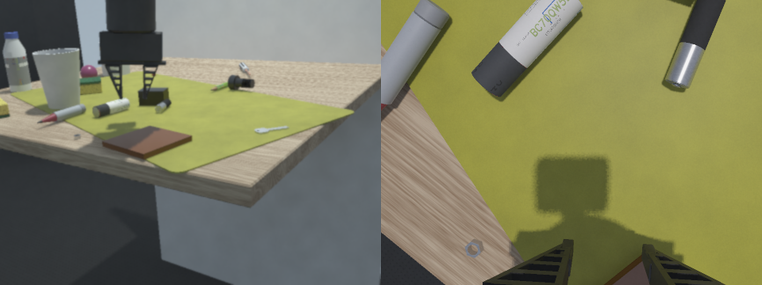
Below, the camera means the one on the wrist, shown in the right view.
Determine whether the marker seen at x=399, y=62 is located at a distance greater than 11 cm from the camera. yes
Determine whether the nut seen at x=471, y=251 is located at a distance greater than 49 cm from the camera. no
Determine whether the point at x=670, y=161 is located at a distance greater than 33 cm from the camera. no
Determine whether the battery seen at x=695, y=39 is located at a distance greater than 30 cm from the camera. no
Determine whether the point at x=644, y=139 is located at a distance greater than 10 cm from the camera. yes
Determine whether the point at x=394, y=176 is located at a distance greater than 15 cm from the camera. yes
